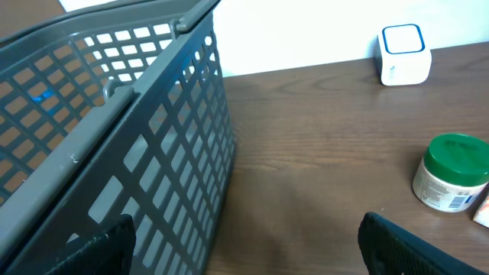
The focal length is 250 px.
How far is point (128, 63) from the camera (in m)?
0.414
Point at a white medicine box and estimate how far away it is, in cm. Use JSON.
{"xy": [403, 53], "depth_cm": 48.6}
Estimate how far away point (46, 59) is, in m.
0.363
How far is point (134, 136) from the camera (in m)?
0.150
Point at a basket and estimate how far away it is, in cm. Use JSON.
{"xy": [138, 163], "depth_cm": 16.6}
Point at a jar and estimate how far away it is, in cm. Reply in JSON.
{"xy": [452, 174], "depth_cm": 27.9}
